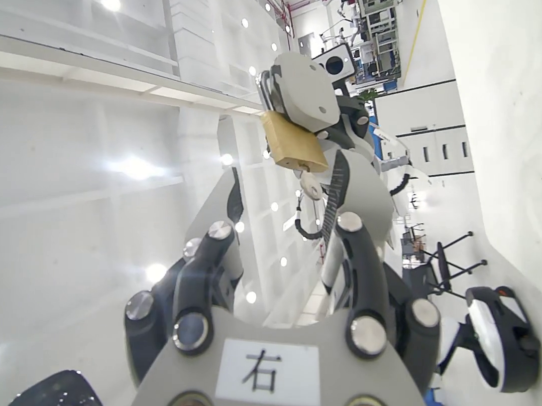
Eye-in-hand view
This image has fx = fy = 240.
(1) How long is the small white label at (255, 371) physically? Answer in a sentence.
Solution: It's 1.0 inches long.
